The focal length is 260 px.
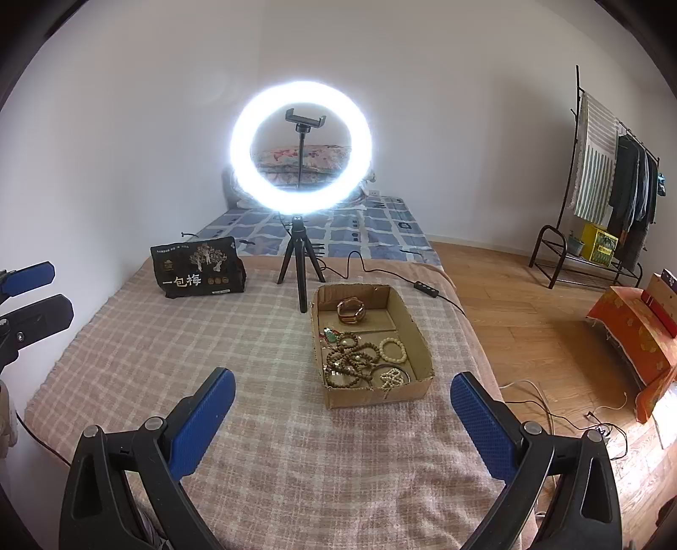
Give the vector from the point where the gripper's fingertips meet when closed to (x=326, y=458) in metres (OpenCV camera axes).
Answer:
(-0.020, 0.184, 0.170)

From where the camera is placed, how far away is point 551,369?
0.81 meters

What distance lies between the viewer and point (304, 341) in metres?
0.49

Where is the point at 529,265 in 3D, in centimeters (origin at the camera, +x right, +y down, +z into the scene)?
(147.9, -22.3, 163.7)

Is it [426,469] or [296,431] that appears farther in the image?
[296,431]

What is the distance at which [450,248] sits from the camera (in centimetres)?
177.5

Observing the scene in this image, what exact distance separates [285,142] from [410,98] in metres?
0.88

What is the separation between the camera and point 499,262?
1.64 meters

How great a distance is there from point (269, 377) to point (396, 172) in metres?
1.62

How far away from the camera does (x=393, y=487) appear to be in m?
0.26

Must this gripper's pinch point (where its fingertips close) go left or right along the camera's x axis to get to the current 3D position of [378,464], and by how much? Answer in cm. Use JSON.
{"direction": "right", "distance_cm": 4.9}

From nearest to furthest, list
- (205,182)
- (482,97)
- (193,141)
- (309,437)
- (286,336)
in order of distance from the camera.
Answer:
1. (309,437)
2. (286,336)
3. (193,141)
4. (205,182)
5. (482,97)

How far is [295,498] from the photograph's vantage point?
0.25m

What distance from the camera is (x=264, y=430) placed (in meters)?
0.33

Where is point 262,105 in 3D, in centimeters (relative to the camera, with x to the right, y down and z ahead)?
(-13.6, -32.6, 34.9)

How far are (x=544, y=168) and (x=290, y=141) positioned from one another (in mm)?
1920

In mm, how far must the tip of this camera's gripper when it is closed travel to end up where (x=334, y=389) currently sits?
213

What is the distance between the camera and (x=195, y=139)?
2.781 ft

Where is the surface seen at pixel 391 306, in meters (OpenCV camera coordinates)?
(0.108, 0.027, 0.549)

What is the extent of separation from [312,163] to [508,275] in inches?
55.18

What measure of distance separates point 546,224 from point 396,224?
5.166 feet

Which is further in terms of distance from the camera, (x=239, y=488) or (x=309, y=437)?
(x=309, y=437)

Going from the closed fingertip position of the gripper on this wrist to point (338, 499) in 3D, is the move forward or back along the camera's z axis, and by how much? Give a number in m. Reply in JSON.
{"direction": "forward", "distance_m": 0.119}

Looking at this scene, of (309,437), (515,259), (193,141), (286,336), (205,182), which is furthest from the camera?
(515,259)

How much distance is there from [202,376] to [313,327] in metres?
0.22

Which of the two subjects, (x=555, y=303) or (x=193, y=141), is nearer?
(x=193, y=141)

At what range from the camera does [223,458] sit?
0.920 feet
